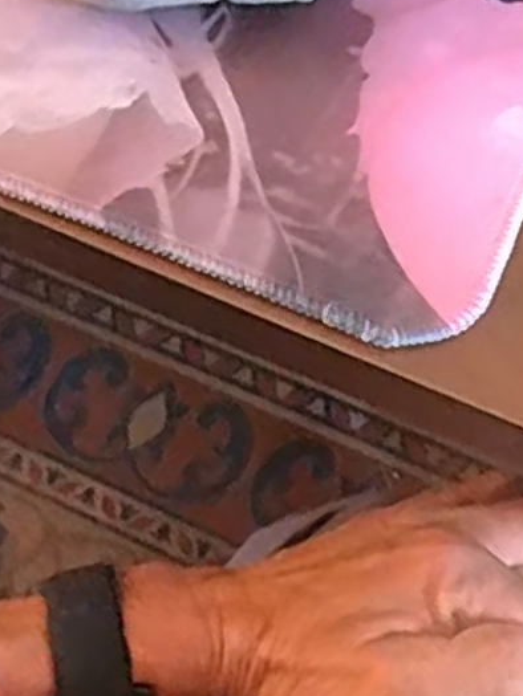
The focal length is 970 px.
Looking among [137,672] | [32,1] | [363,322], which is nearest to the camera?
[363,322]

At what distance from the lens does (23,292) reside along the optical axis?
3.891 ft

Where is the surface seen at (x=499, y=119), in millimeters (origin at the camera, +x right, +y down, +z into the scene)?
(78, -75, 316)

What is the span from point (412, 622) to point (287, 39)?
197 mm

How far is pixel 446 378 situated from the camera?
275 mm

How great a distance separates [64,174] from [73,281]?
877mm

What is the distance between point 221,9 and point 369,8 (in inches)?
2.05

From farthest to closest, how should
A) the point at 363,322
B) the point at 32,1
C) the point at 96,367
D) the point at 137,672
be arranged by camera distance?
the point at 96,367, the point at 32,1, the point at 137,672, the point at 363,322

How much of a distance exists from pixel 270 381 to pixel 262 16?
2.615 feet

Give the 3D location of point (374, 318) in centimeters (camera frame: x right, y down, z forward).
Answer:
(3.2, -0.8, 27.6)

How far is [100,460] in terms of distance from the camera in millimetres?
1082

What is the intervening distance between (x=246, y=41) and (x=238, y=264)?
0.307 ft

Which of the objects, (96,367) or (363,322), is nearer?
(363,322)

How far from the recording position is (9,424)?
1.096m

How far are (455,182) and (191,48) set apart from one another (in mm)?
101

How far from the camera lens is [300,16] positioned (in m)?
0.337

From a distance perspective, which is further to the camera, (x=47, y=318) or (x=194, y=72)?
(x=47, y=318)

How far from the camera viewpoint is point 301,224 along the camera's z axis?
11.53 inches

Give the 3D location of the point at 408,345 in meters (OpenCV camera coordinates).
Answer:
(0.042, -0.001, 0.276)

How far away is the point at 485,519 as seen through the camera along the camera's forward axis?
0.339 meters

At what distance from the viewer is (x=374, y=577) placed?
0.312m

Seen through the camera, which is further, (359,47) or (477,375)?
(359,47)

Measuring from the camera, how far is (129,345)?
113.7cm
